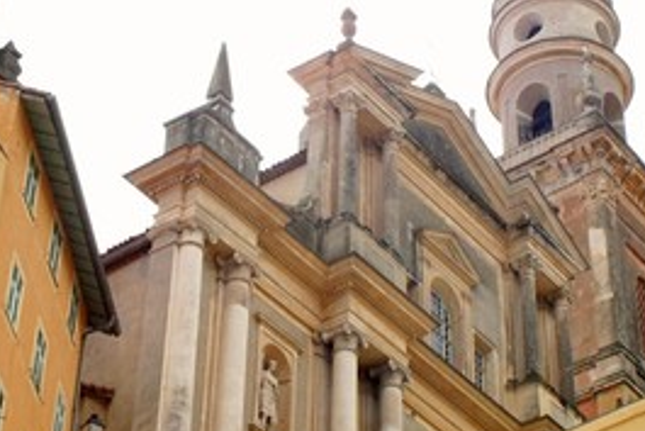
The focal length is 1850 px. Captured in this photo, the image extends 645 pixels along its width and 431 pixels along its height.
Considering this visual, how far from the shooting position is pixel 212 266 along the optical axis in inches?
1183

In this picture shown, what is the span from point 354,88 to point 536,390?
695 cm

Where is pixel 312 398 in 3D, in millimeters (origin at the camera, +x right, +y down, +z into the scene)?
(-164, 3060, 31120)

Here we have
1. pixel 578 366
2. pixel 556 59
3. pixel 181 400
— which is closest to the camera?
pixel 181 400

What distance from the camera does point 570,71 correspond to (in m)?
53.3

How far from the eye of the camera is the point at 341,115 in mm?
34515

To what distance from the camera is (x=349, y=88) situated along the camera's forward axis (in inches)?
1360

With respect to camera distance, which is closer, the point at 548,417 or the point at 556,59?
the point at 548,417

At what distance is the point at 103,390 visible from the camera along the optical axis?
93.6ft

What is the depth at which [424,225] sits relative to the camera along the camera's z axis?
118 feet

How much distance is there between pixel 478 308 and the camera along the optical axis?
3661 cm

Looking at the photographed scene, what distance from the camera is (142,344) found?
94.4 feet

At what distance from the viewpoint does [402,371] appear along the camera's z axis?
107 feet

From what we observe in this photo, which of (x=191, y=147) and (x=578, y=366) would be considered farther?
(x=578, y=366)

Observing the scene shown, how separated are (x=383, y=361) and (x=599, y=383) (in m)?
12.8

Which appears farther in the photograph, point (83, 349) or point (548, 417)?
point (548, 417)

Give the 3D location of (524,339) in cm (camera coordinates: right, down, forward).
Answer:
(404, 248, 3718)

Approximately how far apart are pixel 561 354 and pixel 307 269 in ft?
27.6

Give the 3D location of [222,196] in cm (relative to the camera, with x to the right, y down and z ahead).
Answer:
(-164, -32, 3030)

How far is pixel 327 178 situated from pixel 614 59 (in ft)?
72.4

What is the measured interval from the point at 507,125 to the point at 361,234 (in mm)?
21771

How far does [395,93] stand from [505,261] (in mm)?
4581

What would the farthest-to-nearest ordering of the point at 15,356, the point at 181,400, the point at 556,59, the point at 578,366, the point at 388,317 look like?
the point at 556,59 → the point at 578,366 → the point at 388,317 → the point at 181,400 → the point at 15,356
